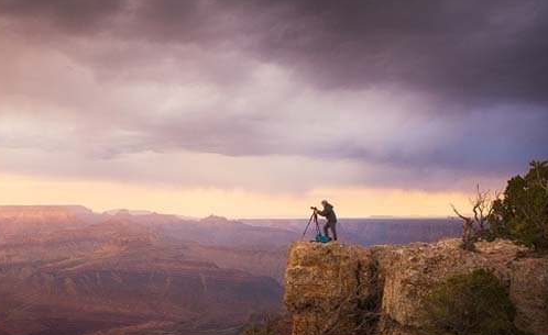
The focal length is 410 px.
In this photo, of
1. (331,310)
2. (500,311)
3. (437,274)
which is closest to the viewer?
(500,311)

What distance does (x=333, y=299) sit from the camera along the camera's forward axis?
24127mm

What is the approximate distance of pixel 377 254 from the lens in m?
25.4

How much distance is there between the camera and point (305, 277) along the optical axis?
24.9 meters

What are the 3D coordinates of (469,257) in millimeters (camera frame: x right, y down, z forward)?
(8942, 4112, 19660)

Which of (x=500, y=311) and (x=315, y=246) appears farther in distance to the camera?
(x=315, y=246)

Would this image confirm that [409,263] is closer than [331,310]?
Yes

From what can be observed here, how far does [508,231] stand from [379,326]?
406 inches

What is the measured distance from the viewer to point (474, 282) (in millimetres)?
16582

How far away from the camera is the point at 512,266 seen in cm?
1842

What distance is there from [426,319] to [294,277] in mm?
8598

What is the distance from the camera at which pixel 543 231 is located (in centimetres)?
2008

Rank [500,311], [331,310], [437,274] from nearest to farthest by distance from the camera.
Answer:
[500,311], [437,274], [331,310]

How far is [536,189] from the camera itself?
75.9 feet

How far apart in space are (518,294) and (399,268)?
15.4 ft

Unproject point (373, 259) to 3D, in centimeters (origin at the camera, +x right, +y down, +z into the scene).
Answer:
(587, 543, 2495)

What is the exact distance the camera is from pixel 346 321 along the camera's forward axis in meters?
23.5

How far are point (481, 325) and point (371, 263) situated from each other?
9.21 metres

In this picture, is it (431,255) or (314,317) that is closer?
(431,255)

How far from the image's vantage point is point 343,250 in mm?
25027

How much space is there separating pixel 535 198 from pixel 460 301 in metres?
9.28

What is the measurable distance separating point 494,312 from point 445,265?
11.9 ft

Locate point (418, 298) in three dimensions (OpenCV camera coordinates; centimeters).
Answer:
(633, 572, 1874)
